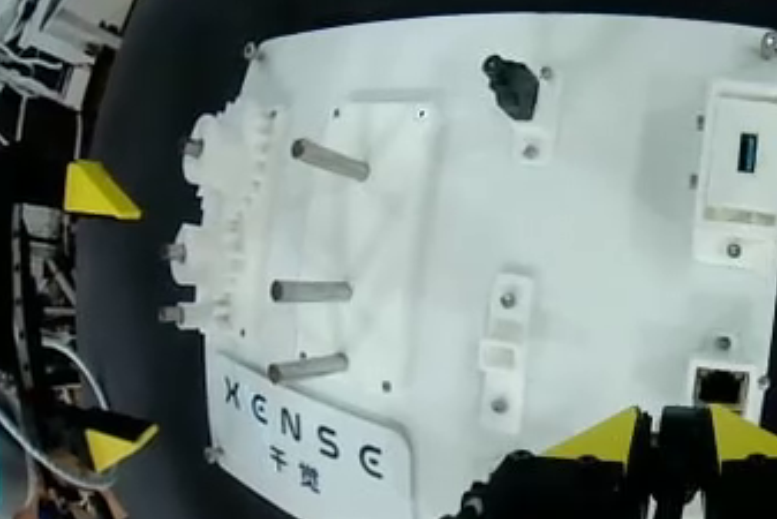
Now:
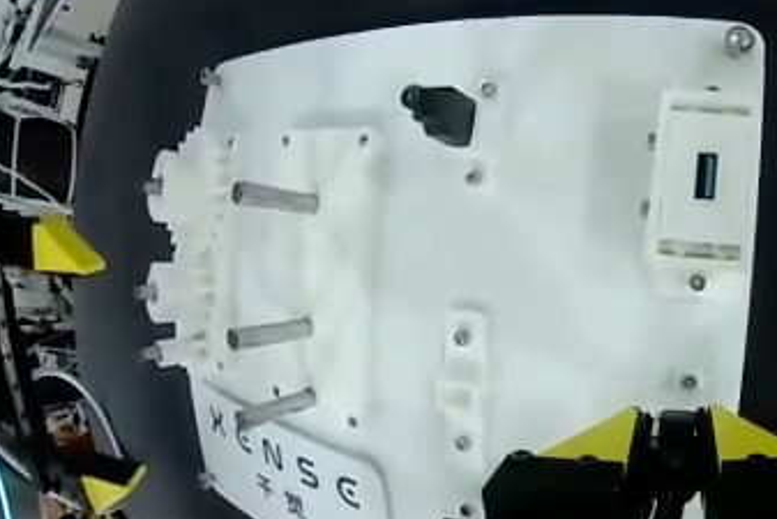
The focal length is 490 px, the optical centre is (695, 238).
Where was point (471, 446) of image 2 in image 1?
[509, 408]
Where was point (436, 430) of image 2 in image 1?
[474, 393]
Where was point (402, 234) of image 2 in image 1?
[453, 203]
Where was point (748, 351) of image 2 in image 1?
[776, 318]
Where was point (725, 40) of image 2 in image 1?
[761, 43]
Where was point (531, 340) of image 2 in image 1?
[577, 303]
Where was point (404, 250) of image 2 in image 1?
[455, 218]
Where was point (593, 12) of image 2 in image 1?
[642, 14]
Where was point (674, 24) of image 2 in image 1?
[716, 27]
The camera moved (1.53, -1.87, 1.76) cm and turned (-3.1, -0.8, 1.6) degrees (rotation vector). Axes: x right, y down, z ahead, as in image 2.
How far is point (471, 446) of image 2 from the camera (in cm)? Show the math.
In image 1: (509, 408)
Lens distortion: too large to triangulate
Depth ≈ 15.0 cm
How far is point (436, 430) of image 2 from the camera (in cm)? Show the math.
In image 1: (474, 393)
Lens distortion: too large to triangulate
Depth ≈ 15.2 cm
